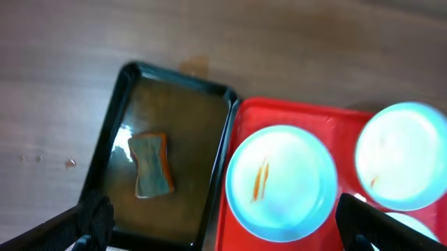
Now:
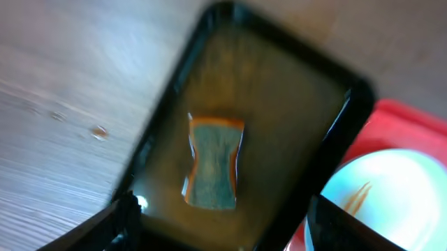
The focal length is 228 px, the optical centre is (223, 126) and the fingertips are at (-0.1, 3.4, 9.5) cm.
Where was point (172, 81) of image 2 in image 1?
[109, 117]
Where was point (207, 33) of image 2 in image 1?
[129, 85]
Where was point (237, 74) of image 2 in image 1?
[156, 105]
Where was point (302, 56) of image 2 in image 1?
[194, 85]
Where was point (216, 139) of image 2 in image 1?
[145, 144]
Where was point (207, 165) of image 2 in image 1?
[143, 163]
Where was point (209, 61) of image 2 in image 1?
[135, 100]
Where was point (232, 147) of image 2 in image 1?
[157, 147]
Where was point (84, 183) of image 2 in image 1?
[61, 203]
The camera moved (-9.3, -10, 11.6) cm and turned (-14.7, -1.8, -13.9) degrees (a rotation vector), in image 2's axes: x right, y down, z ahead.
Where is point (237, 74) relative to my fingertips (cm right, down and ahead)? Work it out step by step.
In image 1: (156, 105)
Lens distortion: small
With the camera's turn undone = (156, 105) rotated by (14.7, 1.8, 13.9) degrees = (174, 28)
Disparity in x = 174 − 237 = -63 px
Pixels from centre = 174 − 223 = -49 px
Depth = (focal length × move right − pixels from centre × move ahead) ÷ disparity = (228 × (-9.3) − (-49) × 11.6) ÷ (-63) = (-2120.4 − (-568.4)) ÷ (-63) = -1552 ÷ (-63) = 24.6 cm
Right of the camera = (x − centre x) × depth ÷ focal length = (237 − 223) × 24.6 ÷ 228 = 1.5 cm
Down from the camera = (y − centre y) × depth ÷ focal length = (74 − 126) × 24.6 ÷ 228 = -5.6 cm
From the fingertips = (right, down, depth) − fingertips = (1.5, -5.6, 24.6) − (-0.1, 3.4, 9.5) = (1.6, -9.0, 15.1) cm
Between the fingers? no
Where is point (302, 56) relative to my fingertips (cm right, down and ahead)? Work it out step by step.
In image 1: (194, 85)
Lens distortion: small
With the camera's turn undone = (194, 85) rotated by (14.7, 1.8, 13.9) degrees = (218, 15)
Disparity in x = 218 − 302 = -84 px
Pixels from centre = 218 − 223 = -5 px
Depth = (focal length × move right − pixels from centre × move ahead) ÷ disparity = (228 × (-9.3) − (-5) × 11.6) ÷ (-84) = (-2120.4 − (-58)) ÷ (-84) = -2062.4 ÷ (-84) = 24.6 cm
Right of the camera = (x − centre x) × depth ÷ focal length = (302 − 223) × 24.6 ÷ 228 = 8.5 cm
Down from the camera = (y − centre y) × depth ÷ focal length = (56 − 126) × 24.6 ÷ 228 = -7.6 cm
From the fingertips = (right, down, depth) − fingertips = (8.5, -7.6, 24.6) − (-0.1, 3.4, 9.5) = (8.6, -11.0, 15.1) cm
Between the fingers? no
